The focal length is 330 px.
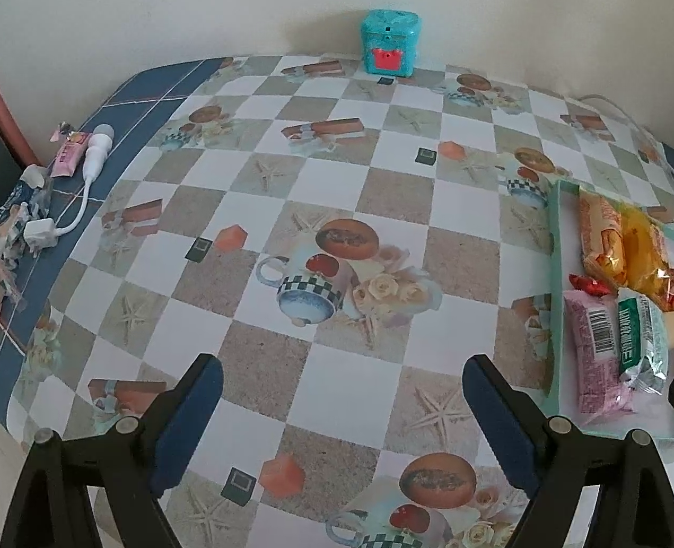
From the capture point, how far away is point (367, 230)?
27.7 centimetres

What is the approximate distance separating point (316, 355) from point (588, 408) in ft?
0.677

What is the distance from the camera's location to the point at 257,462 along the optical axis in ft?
0.627

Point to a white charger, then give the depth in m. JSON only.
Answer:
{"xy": [96, 154], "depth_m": 0.350}

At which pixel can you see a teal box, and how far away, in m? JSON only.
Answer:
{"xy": [391, 44], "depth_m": 0.355}

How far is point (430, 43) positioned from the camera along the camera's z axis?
15.76 inches

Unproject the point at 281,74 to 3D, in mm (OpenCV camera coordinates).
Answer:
(-86, -307, 431)

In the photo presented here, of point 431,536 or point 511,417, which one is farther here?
point 431,536

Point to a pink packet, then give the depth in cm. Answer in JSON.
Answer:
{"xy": [597, 356], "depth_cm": 17.2}

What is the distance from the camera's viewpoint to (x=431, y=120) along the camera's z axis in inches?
13.67

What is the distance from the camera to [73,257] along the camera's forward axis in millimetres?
291

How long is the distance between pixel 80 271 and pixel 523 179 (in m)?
0.492

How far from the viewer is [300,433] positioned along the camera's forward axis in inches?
7.91

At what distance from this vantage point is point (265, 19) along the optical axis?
1.393 feet

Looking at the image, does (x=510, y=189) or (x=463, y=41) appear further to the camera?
(x=463, y=41)

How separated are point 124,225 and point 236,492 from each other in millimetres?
292

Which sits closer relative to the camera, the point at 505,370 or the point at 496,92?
the point at 505,370

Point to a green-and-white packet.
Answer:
(642, 340)

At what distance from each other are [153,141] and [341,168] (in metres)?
0.280

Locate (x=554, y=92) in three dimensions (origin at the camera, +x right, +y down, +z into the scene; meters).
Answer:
(0.346, -0.288, 0.374)

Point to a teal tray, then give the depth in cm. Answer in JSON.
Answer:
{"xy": [557, 276], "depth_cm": 21.9}

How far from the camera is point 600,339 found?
0.571ft
